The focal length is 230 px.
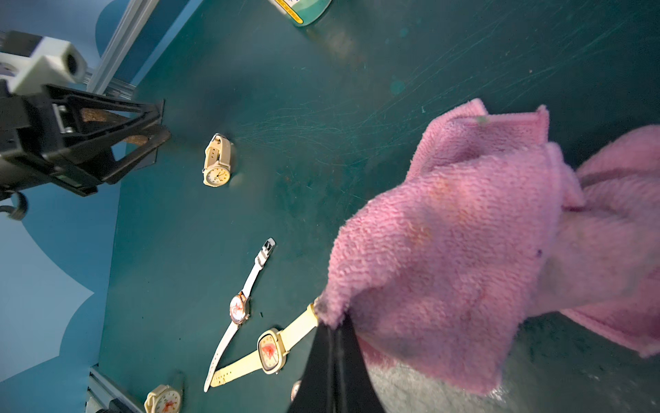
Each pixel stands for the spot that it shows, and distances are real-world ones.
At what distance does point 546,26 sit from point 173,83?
65.7 cm

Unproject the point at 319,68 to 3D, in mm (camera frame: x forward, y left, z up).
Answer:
(261, 12, 132)

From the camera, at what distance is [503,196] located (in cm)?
9.1

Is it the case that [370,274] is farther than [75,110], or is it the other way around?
[75,110]

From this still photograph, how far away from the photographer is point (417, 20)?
199 millimetres

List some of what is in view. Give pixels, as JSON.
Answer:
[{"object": "bunched pink cloth", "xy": [464, 250]}]

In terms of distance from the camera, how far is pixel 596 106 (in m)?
0.128

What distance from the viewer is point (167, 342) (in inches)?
14.57

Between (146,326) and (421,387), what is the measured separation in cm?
49.3

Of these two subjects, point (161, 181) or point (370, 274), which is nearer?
point (370, 274)

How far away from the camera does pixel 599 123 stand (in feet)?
0.413

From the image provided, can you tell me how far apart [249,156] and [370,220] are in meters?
0.262

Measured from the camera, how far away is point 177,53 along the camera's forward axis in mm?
556

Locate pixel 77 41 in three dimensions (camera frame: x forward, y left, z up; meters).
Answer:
(0.594, 0.653, 0.366)

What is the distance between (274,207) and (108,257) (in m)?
0.647

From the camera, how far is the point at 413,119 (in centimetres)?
18.8

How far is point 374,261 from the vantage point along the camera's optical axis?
0.084m

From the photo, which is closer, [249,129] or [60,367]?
[249,129]
